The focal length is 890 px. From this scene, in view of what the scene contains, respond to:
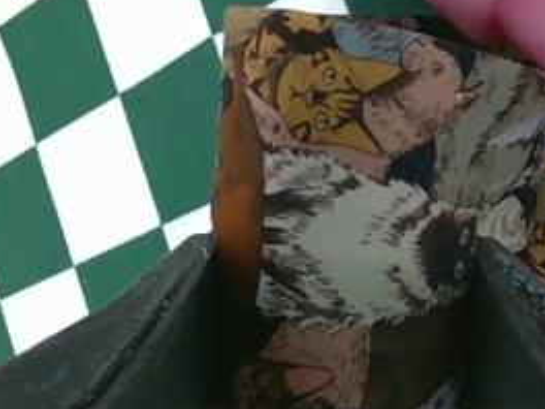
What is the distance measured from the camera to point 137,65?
236 mm

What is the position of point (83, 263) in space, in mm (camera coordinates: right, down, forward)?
(-52, 16, 257)

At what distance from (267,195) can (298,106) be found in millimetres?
13

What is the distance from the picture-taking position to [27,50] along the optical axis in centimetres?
26.1

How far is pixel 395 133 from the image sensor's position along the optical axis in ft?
0.39

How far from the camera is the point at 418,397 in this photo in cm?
13.0

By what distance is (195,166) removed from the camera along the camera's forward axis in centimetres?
22.8

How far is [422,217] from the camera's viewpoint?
12.1 cm

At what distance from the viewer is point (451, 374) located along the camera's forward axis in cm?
13.2

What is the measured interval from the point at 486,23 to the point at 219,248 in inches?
2.45

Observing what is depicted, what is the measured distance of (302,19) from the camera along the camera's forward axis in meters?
0.12

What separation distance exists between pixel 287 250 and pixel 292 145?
0.01 m

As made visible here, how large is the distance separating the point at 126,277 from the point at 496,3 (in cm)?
13.7

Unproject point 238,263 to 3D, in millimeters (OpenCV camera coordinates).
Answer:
(-5, 8, 130)

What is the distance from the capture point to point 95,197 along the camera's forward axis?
251mm

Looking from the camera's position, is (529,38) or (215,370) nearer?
(215,370)

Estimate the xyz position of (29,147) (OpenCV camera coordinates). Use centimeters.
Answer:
(-7.0, -1.7, 26.6)

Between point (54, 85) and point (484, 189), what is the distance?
6.33 inches

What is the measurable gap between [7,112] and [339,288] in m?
0.17
